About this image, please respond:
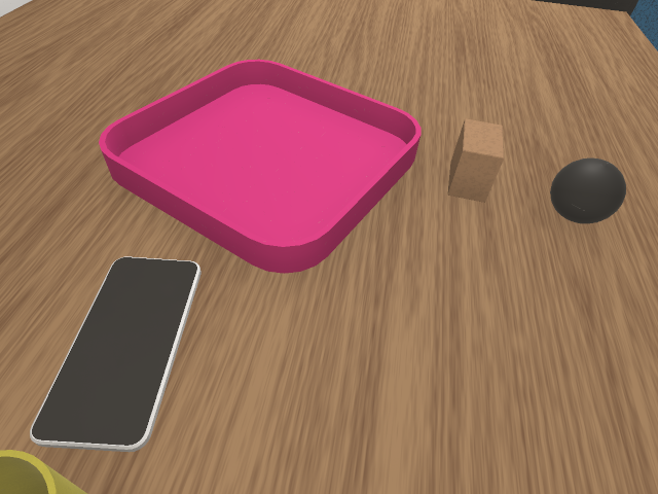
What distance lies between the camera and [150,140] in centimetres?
50.9

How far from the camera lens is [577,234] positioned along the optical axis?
44.7cm

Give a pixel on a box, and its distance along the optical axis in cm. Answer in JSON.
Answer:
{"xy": [476, 160], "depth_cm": 43.7}

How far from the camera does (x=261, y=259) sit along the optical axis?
1.253 feet

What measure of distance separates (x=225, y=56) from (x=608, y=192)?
1.835 ft

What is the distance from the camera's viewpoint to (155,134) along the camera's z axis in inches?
20.39

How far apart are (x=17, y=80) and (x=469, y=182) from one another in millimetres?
609

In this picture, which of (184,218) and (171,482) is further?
(184,218)

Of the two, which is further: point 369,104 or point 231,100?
point 231,100

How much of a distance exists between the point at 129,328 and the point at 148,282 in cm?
4.5

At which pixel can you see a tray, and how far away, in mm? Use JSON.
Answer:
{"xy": [263, 160], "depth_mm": 496}

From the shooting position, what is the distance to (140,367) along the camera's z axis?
31.3 centimetres

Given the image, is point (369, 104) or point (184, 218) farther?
point (369, 104)

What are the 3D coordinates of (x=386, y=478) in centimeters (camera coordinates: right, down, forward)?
(3.7, 15.0, 28.1)

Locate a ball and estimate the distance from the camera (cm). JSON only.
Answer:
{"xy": [588, 190], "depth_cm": 41.3}

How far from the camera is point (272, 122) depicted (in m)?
0.549

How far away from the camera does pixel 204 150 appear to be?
501mm

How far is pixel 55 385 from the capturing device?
30.1 cm

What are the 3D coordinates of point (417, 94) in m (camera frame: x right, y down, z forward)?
(0.129, -0.222, 0.627)

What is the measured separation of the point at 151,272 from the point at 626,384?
0.396 metres

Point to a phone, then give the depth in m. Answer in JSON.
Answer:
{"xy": [119, 358], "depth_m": 0.317}
